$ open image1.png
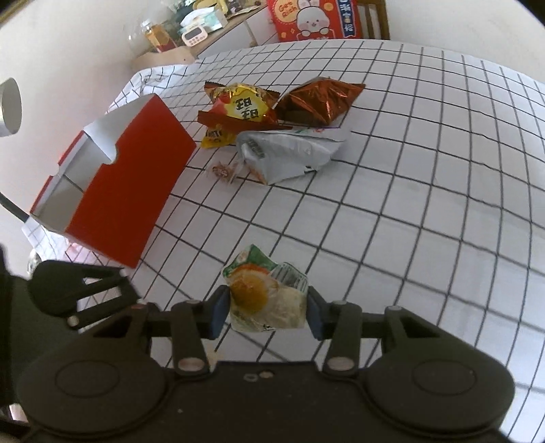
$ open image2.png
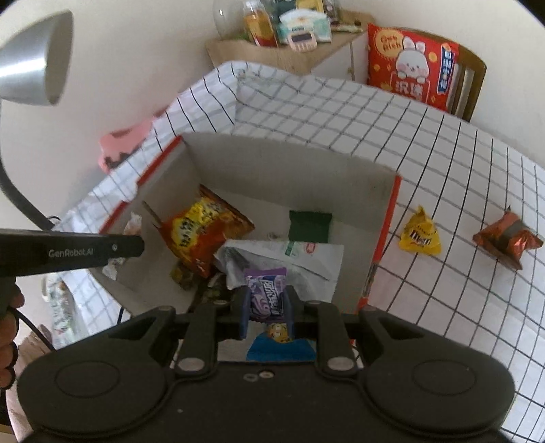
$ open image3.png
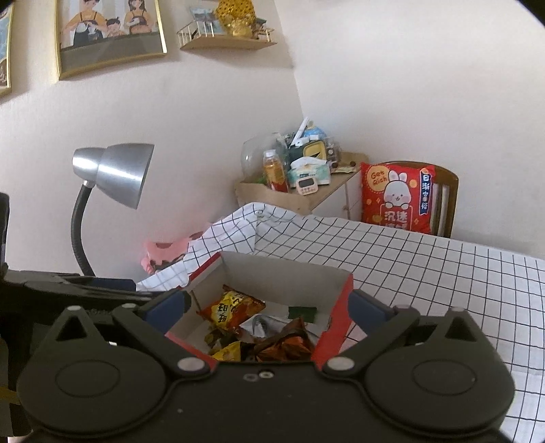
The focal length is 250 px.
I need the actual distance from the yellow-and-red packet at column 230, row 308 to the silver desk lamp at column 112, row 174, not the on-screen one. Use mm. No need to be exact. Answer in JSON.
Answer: {"result_mm": 327}
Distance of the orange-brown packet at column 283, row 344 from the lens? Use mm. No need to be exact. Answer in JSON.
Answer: {"result_mm": 305}
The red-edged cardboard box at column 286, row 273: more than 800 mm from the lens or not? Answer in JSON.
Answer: {"result": false}
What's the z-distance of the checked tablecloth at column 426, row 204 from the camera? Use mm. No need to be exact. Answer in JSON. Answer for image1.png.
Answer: {"result_mm": 191}
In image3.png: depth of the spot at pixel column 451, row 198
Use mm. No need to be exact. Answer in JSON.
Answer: {"result_mm": 906}
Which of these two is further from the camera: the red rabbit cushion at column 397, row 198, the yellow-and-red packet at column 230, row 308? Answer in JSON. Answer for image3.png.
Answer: {"result": "red rabbit cushion"}
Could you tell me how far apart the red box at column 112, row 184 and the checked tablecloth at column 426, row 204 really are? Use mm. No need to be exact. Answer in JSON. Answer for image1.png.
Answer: {"result_mm": 322}
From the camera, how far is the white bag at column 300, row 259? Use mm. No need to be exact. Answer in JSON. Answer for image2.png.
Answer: {"result_mm": 234}
